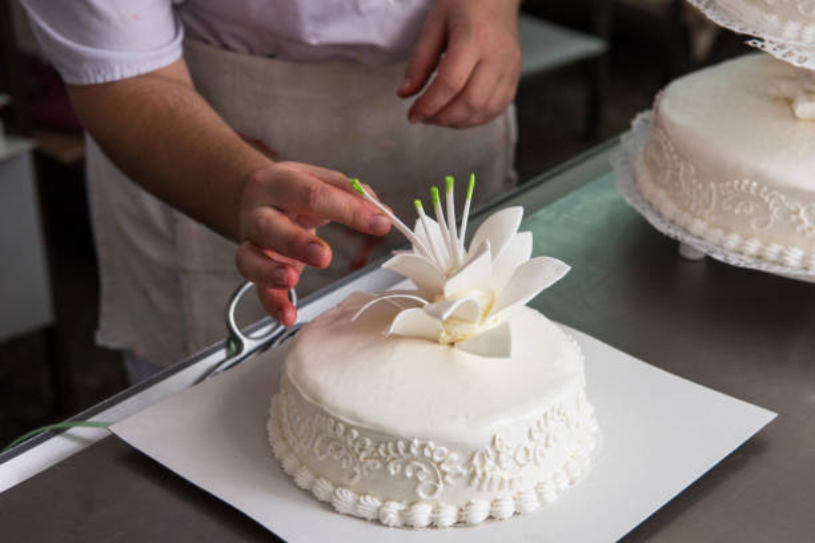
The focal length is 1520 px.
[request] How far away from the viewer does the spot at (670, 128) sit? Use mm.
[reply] I'd say 1208 mm.
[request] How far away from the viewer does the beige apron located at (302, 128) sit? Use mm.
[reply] I'd say 1423 mm.
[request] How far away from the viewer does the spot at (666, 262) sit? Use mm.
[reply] I'd say 1248 mm.
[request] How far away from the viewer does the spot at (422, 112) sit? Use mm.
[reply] I'd say 1289 mm.
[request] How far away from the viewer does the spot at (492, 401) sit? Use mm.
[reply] I'd say 957 mm.
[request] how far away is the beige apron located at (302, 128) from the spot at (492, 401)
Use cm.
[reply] Close to 53.5 cm.
